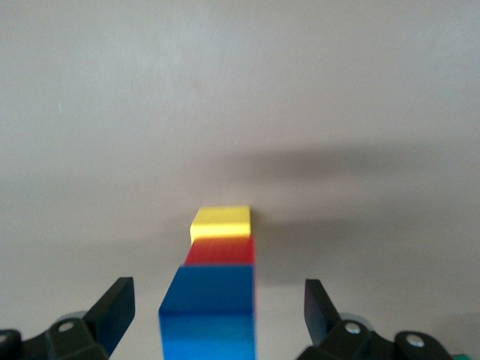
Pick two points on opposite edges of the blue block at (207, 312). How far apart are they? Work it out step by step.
Actual size ≈ 4.7 cm
Edge pixels: (159, 312), (253, 312)
Apparent size = 253 - 159 = 94 px
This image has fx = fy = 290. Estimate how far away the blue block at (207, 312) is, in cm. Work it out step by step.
Distance from the camera = focal length * actual size / apparent size = 290 * 4.7 / 94 = 14.5 cm
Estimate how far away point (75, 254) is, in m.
0.304
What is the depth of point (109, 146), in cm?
27.5
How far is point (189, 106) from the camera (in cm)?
26.4
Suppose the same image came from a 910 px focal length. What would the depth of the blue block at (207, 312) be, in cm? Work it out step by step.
Distance from the camera = focal length * actual size / apparent size = 910 * 4.7 / 94 = 45.5 cm
